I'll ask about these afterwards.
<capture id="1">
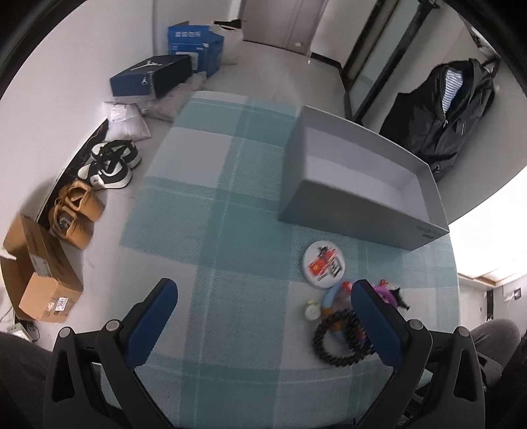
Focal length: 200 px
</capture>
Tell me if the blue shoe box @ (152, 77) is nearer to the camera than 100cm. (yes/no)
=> yes
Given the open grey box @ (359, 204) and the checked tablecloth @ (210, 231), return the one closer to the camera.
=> the open grey box
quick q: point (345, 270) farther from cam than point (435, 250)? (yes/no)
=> no
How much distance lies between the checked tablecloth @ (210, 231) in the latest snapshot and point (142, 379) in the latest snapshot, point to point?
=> about 13.9cm
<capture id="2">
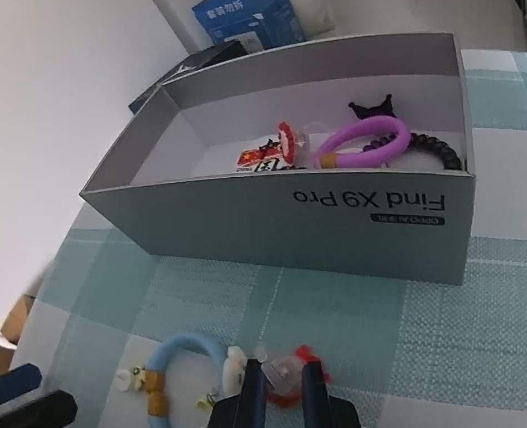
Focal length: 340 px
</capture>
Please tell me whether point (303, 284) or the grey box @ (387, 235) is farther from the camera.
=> point (303, 284)
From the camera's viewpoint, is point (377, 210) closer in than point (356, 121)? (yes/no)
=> yes
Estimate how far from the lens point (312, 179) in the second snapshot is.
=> about 10.2cm
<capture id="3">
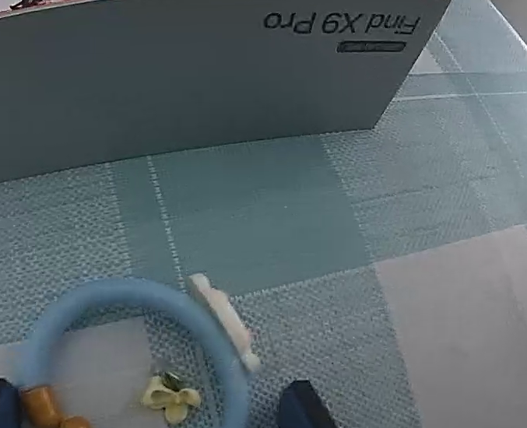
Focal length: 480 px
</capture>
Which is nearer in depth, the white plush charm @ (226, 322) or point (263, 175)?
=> the white plush charm @ (226, 322)
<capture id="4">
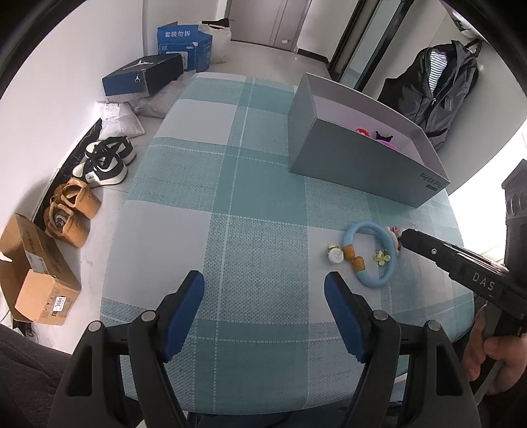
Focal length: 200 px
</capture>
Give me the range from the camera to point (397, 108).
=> about 39.0cm
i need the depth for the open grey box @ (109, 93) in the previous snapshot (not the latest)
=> about 11.4cm
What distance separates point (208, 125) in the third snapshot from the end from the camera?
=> about 23.7cm
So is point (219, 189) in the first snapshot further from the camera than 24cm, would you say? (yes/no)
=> no
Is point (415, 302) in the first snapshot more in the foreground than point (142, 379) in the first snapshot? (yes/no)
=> no
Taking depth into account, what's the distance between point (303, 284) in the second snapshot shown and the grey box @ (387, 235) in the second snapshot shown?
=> about 5.4cm
